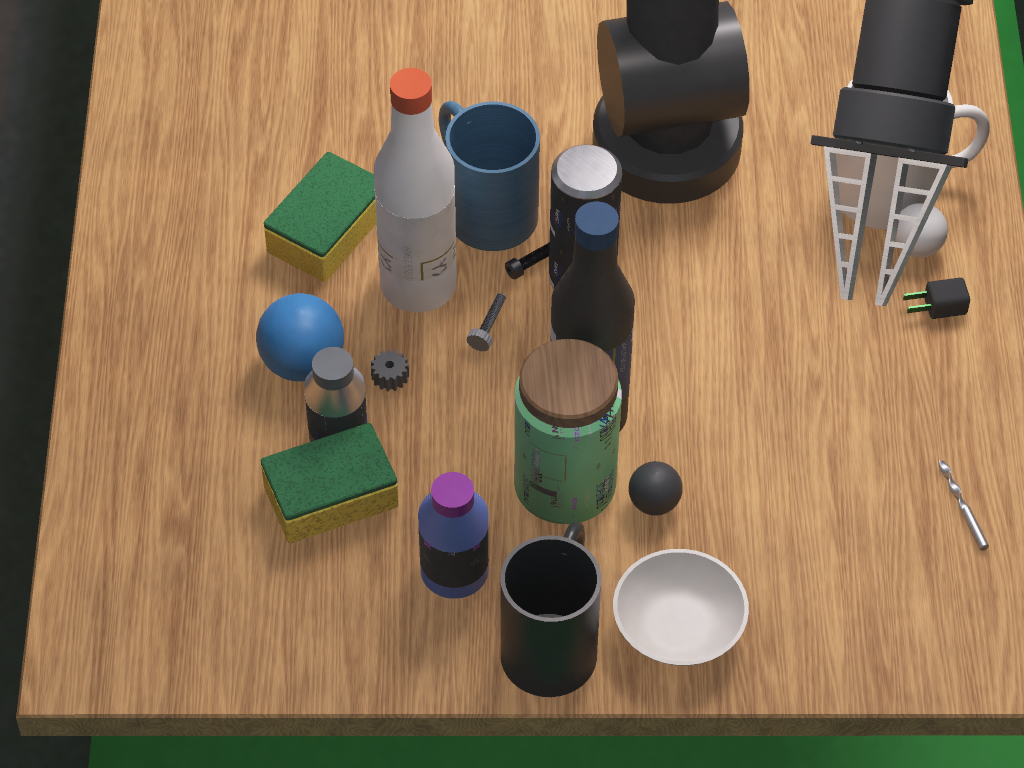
Q: Depth estimate for the gear at <389, 370>, please.
A: 2.09 m
Q: Depth estimate for the bottle at <453, 537>, please.
A: 1.93 m
Q: Depth estimate for pixel <566, 353>, please.
A: 1.95 m
Q: Depth estimate for the jar at <566, 431>, please.
A: 1.93 m
Q: Depth estimate for pixel <560, 547>, please.
A: 1.90 m
Q: Depth estimate for pixel <406, 266>, please.
A: 2.10 m
Q: How much farther from the viewer is pixel <1021, 148> than pixel <689, 491>?
A: 1.13 m
